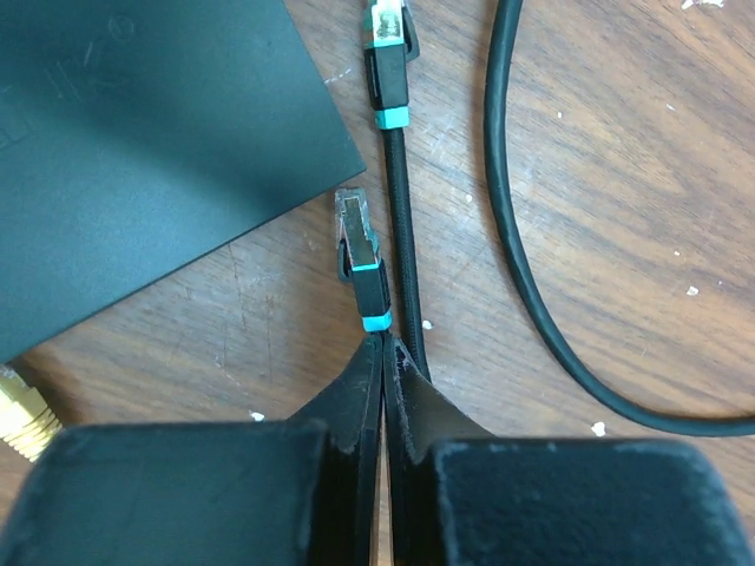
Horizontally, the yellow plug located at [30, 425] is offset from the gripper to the left.
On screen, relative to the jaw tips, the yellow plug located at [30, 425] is lower.
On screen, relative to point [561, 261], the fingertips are lower.
